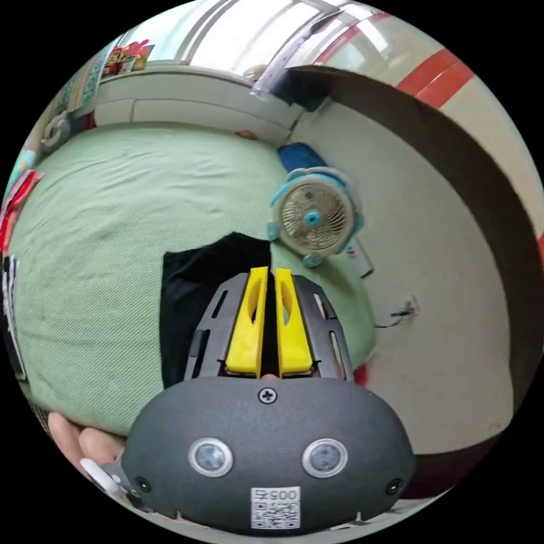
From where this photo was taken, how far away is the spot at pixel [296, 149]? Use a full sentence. The spot at pixel [296, 149] appears at a camera distance of 933 millimeters.
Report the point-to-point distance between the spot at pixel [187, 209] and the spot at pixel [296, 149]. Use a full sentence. In the real scene, the spot at pixel [187, 209] and the spot at pixel [296, 149] are separated by 951 millimeters, point to point.
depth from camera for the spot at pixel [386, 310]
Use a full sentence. From the viewpoint of this photo, the spot at pixel [386, 310] is 687 millimeters away.
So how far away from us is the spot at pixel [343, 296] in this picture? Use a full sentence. In this image, the depth of the spot at pixel [343, 296] is roughly 591 millimeters.
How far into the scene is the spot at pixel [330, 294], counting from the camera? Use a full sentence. The camera is separated from the spot at pixel [330, 294] by 560 millimeters.
